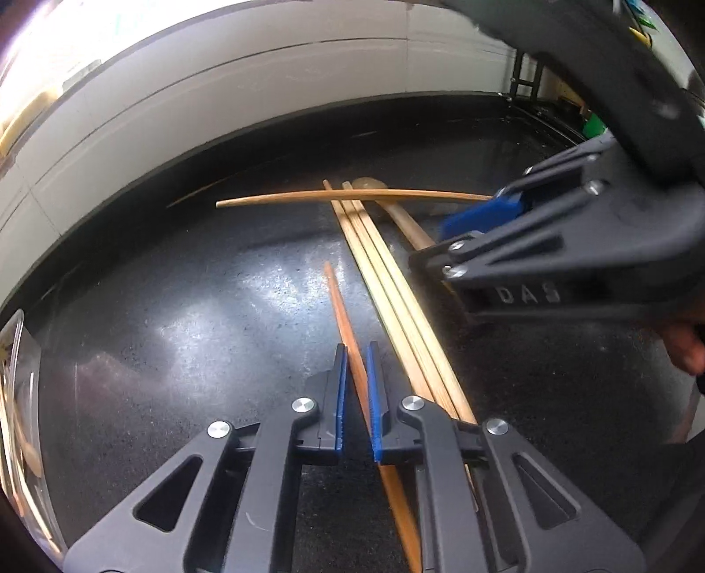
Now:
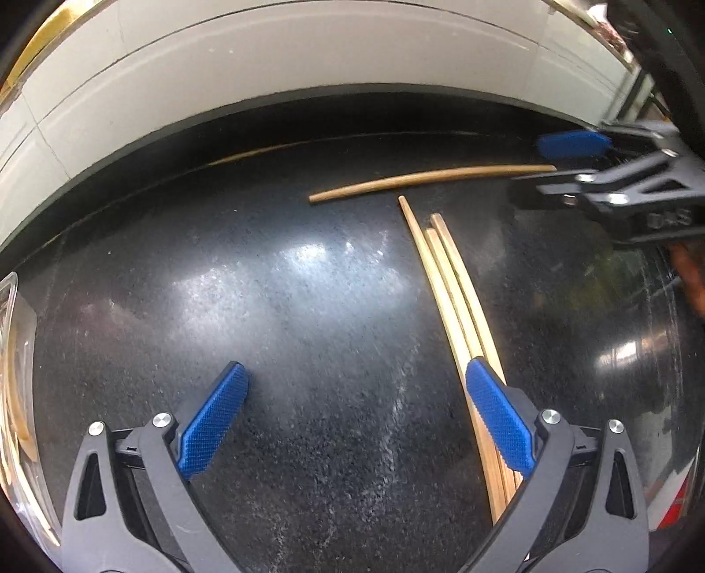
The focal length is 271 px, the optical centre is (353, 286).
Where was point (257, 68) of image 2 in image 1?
[190, 126]
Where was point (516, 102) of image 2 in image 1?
[403, 95]
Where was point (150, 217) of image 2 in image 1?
[128, 251]
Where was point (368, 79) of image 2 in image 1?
[272, 115]
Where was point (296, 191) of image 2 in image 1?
[229, 207]
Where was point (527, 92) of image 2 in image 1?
[412, 84]
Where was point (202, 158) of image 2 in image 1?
[162, 202]
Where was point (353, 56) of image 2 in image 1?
[255, 100]
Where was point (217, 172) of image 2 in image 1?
[173, 210]
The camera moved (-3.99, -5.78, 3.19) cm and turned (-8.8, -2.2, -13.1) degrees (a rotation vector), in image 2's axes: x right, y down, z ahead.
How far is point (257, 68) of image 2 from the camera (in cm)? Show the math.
Same point in image 1: (190, 126)
Lens distortion: too large to triangulate
Depth ≈ 13.3 cm
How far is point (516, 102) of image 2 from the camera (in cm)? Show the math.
Same point in image 1: (403, 95)
Lens distortion: too large to triangulate
Depth ≈ 18.6 cm
